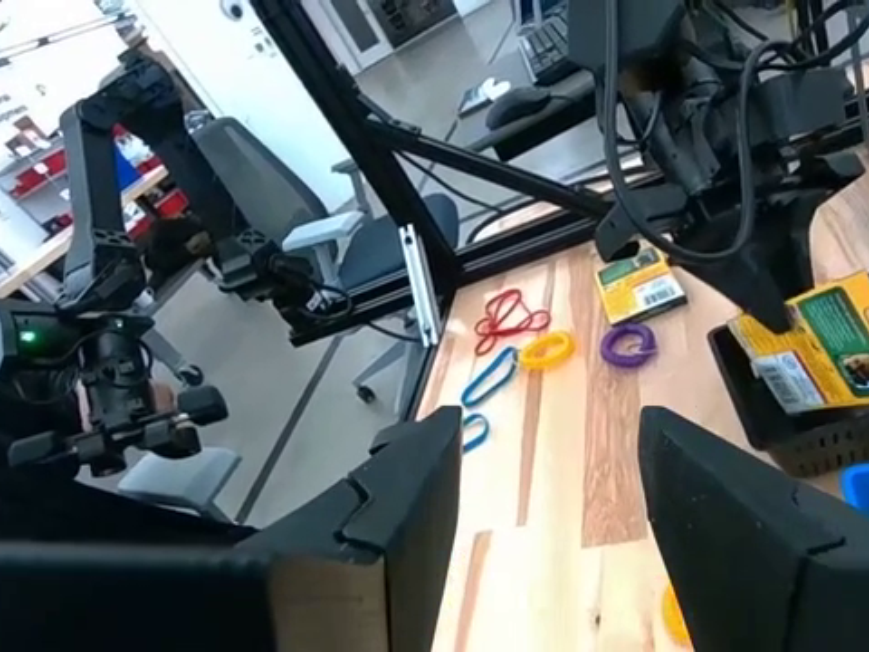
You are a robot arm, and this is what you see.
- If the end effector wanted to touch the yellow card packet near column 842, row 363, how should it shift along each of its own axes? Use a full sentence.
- It's 0.178 m to the right, 0.073 m down and 0.194 m forward in the gripper's frame.
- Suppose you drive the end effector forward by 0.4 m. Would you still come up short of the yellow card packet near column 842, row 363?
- no
